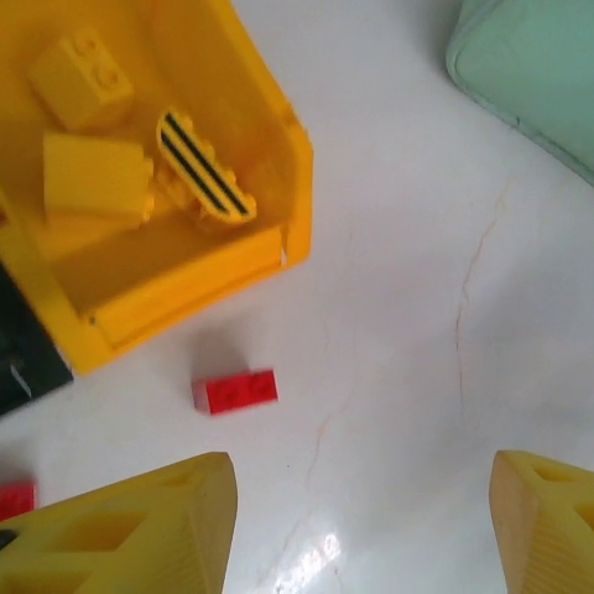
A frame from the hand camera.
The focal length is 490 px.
> If the hand sits mid-frame, which side of it, right or left, has less room to spare because of the yellow container located at 181,279? Answer in JSON.
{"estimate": "left"}
> If the photo were mistakenly rotated 180 degrees and then flipped top-to-bottom, which side of centre would the yellow container located at 181,279 be on, right or left? Answer in JSON.
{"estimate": "right"}
